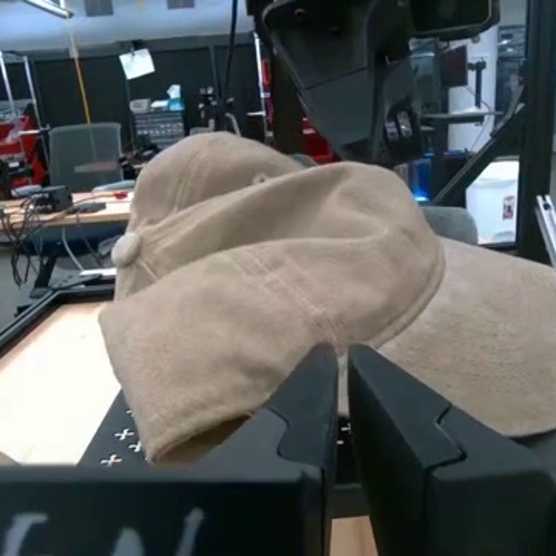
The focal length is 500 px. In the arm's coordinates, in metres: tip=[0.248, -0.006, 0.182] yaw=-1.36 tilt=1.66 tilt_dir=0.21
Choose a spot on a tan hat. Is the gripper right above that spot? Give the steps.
Tan hat: pixel (326, 294)
Going straight down, the gripper lands: below the picture
Gap right in the picture ≈ -0.002 m
Gap up in the picture ≈ 0.044 m
Picture right, in the arm's axes = (cos(yaw), sin(yaw)) = (cos(-1.36), sin(-1.36)) = (0.209, -0.978)
Picture up, in the arm's axes = (-sin(yaw), cos(yaw)) = (0.978, 0.209)
Move = gap right × picture right + gap up × picture up = -0.002 × (0.209, -0.978) + 0.044 × (0.978, 0.209) = (0.043, 0.011) m
Target = tip + move = (0.248, -0.006) + (0.043, 0.011) = (0.291, 0.005) m
Distance to move = √(0.043² + 0.011²) = 0.044 m
Lined up (within 0.02 m)? 0.044 ≥ 0.02, so no
